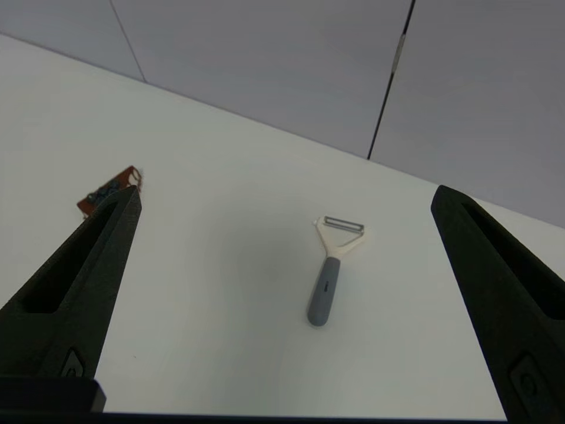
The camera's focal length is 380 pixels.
1. how far is it the point at (351, 385) to the point at (62, 118)
[millimetres] Digits only.
550
2. If you stretched a string from the point at (394, 242) straight to the point at (311, 133), how long would it be (millimetres)? Digits only.
177
3. Would you say the point at (394, 242) is behind the point at (351, 385), depth-wise, from the camera's view? Reply YES or NO.
YES
4. Which is closest to the camera between the point at (533, 398) and the point at (311, 133)?
point at (533, 398)
5. Report the depth value at the point at (62, 118). [millimetres] Digits only.
564
6. Estimate the camera's range to the point at (346, 119). [millimetres] Digits only.
459
7. Tell me how far into the scene the point at (448, 71) sits, measured from the camera. [millimetres] Digits only.
358
8. Judging from the image, how far is the point at (346, 119) from the point at (533, 398) (millimetres)? Digits only.
406
